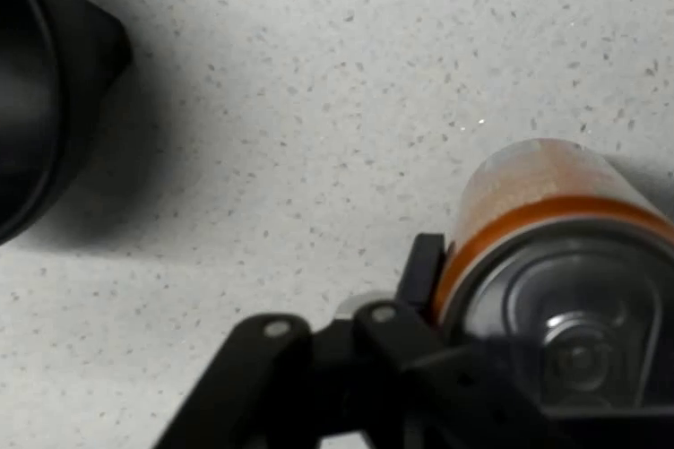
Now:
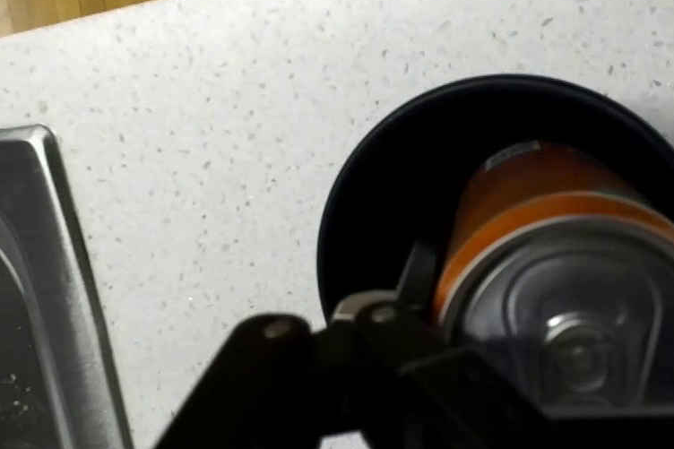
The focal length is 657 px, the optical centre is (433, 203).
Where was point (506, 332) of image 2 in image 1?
moved
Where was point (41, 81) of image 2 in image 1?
out of view
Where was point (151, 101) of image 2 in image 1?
out of view
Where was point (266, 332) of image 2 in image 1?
on the gripper
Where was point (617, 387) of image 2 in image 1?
moved
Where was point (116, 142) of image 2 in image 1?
out of view
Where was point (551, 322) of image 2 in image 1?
moved
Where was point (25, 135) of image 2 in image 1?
out of view
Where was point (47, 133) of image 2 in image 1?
out of view
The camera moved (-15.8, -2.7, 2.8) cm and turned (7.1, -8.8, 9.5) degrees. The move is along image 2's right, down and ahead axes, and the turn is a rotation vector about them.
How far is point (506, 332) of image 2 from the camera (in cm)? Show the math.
In image 1: it moved, so can't triangulate
Depth ≈ 13.1 cm
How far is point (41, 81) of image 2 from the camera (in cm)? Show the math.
In image 1: out of view, so can't triangulate
Depth ≈ 30.3 cm
